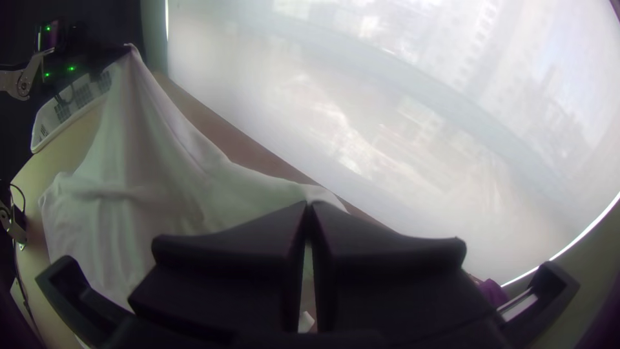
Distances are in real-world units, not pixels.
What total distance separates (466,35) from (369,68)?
234 mm

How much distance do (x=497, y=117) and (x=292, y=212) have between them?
1.554 ft

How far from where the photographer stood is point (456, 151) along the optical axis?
16.95 inches

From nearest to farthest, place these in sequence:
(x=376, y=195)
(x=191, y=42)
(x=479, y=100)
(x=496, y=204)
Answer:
(x=479, y=100) < (x=496, y=204) < (x=376, y=195) < (x=191, y=42)

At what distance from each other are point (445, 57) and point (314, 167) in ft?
1.712

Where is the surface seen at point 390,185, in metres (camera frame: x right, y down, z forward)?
(0.224, 0.104, 0.592)

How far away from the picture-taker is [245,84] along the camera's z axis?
0.720 metres

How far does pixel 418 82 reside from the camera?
414 millimetres

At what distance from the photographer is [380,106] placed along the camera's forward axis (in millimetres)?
498

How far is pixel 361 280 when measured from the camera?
0.038 m

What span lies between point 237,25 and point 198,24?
24.2 cm

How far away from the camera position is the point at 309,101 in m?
0.610

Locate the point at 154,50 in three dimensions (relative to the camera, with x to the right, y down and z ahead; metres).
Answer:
(-0.996, -0.624, 1.049)

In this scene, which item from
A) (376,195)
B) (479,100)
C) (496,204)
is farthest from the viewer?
(376,195)

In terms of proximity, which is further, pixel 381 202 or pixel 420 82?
pixel 381 202

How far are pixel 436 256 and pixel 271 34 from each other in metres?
0.638

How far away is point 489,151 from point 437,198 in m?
0.198

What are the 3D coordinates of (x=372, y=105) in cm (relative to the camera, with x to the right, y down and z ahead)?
(14.8, -10.2, 50.7)

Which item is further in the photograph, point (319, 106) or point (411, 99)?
point (319, 106)

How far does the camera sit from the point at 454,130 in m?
0.413

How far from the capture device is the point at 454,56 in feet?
1.108

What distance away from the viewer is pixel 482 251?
485 mm
